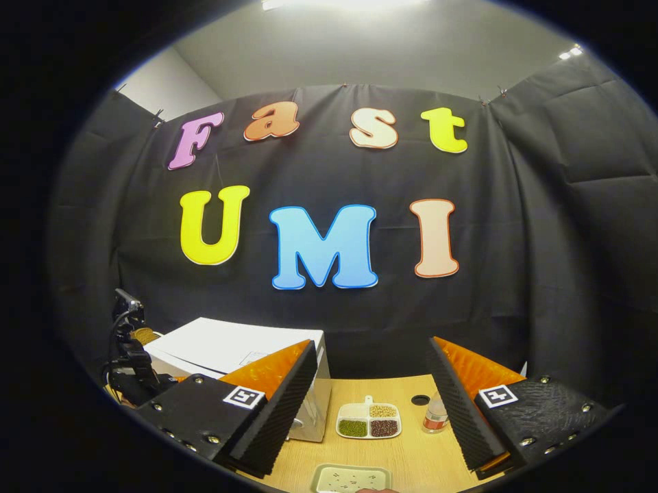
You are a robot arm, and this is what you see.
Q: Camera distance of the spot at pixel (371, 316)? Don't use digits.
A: sixty-eight centimetres
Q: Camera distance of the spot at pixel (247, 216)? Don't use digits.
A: seventy-three centimetres
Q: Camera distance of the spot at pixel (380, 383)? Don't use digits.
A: sixty-two centimetres
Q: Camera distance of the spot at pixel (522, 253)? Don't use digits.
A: fifty-three centimetres
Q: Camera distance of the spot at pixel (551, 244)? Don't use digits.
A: forty centimetres
